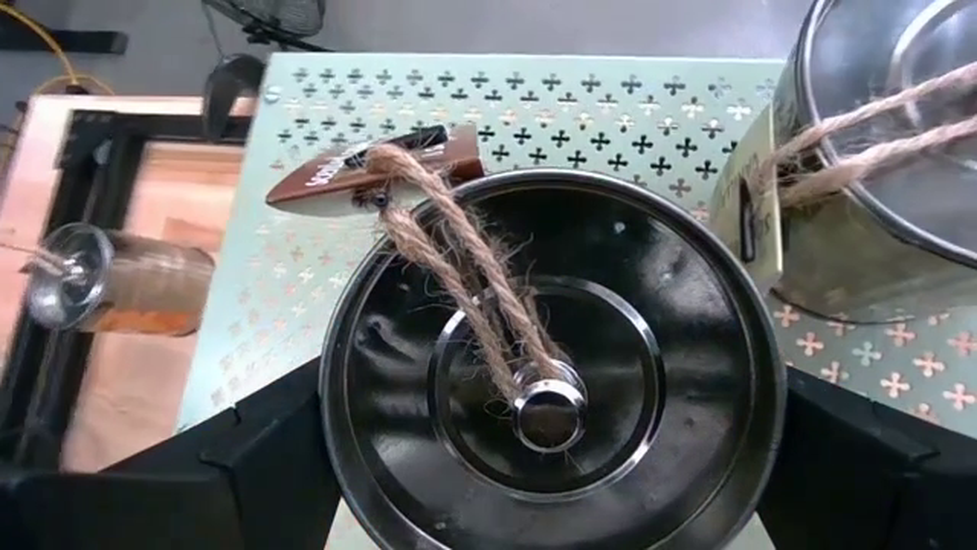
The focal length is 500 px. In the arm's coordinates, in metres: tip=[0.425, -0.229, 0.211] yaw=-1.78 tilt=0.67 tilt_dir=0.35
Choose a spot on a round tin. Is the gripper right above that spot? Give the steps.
Round tin: pixel (551, 381)
Spot straight below the gripper: (552, 362)
Offset right in the image ≈ 0.008 m
Offset up in the image ≈ -0.003 m
Image right, in the arm's axes = (cos(yaw), sin(yaw)) = (cos(-1.78), sin(-1.78)) = (-0.208, -0.978)
Image up, in the arm's axes = (-sin(yaw), cos(yaw)) = (0.978, -0.208)
Move = offset right · image right + offset up · image up = 0.008 · (-0.208, -0.978) + (-0.003) · (0.978, -0.208) = (-0.005, -0.007) m
Target = tip + move = (0.425, -0.229) + (-0.005, -0.007) = (0.420, -0.236) m
Distance to move = √((-0.005)² + (-0.007)²) = 0.009 m
Lined up (within 0.02 m)? 0.009 < 0.02, so yes
